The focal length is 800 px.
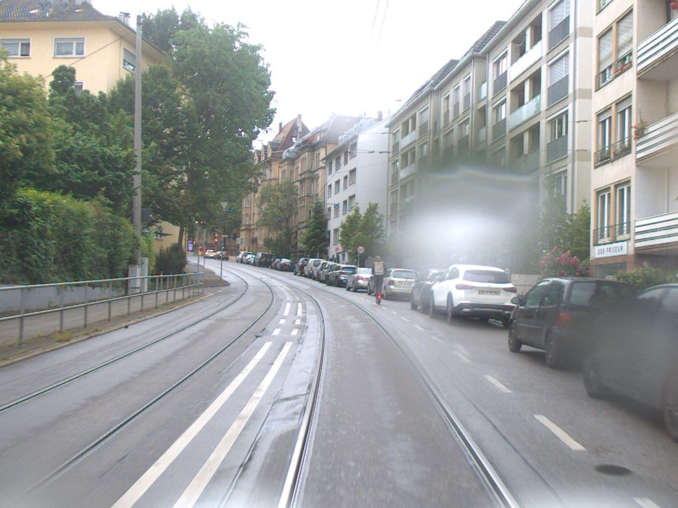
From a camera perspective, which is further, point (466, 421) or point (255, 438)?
point (466, 421)

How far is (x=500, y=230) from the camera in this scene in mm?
42000

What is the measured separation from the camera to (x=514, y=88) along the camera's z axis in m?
47.0

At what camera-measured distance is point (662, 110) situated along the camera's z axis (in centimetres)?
2560

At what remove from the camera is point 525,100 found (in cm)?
4481

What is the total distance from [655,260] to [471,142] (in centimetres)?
3044

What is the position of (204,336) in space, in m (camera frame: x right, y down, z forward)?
(-2.69, 1.59, 16.24)

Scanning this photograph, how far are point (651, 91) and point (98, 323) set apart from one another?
60.7 ft

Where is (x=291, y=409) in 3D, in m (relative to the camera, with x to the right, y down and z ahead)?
(-0.49, 1.53, 8.27)

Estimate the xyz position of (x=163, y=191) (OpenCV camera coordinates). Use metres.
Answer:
(-11.34, -3.88, 52.56)

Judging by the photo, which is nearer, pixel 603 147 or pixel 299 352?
pixel 299 352

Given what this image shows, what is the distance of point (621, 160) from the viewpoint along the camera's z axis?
26.7 metres

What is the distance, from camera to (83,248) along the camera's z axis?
25.0m

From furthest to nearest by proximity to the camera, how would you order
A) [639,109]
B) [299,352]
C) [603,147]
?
1. [603,147]
2. [639,109]
3. [299,352]

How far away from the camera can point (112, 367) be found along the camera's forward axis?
11.7 metres

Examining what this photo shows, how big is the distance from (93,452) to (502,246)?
108ft

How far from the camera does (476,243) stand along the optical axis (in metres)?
42.0

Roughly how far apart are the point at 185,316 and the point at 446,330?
7250mm

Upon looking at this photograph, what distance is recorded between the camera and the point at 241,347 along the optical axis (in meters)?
14.4

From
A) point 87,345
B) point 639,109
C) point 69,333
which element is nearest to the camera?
point 87,345

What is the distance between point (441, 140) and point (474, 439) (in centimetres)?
5740

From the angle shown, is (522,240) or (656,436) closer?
(656,436)

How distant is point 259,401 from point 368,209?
62.5 metres
